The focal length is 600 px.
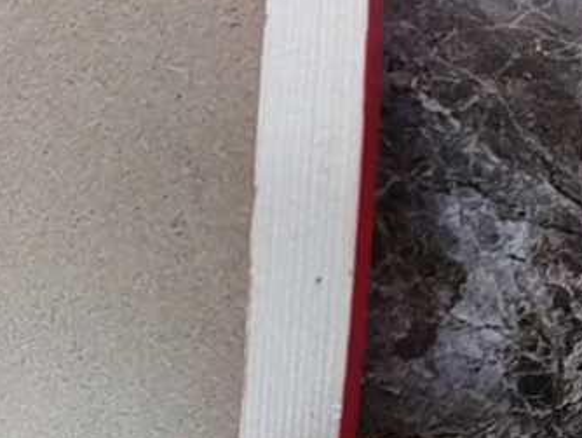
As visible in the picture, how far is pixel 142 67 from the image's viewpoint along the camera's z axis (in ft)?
0.346

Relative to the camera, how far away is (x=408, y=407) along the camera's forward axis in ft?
0.330

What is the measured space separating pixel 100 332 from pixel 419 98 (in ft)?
0.236

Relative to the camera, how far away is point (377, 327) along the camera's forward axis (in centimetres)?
10.2

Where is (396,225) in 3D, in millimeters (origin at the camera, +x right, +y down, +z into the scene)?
(18, 1, 101)

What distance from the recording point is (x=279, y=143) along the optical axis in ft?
0.298

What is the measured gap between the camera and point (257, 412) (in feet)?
0.294

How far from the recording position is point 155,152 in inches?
4.12

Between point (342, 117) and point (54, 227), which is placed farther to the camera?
point (54, 227)

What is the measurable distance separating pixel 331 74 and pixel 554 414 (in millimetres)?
69

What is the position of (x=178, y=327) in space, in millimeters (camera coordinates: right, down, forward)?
(-20, 19, 103)

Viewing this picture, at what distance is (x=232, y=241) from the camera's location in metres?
0.101

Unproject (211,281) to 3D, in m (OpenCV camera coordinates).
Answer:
(-0.014, 0.011, 0.102)

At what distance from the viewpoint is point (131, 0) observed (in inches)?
4.17

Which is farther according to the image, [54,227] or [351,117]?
[54,227]

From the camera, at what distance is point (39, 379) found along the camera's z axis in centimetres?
11.0

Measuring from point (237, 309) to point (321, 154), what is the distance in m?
0.031

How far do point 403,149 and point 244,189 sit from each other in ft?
0.092

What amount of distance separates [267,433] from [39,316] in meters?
0.053

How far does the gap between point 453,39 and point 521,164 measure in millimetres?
25
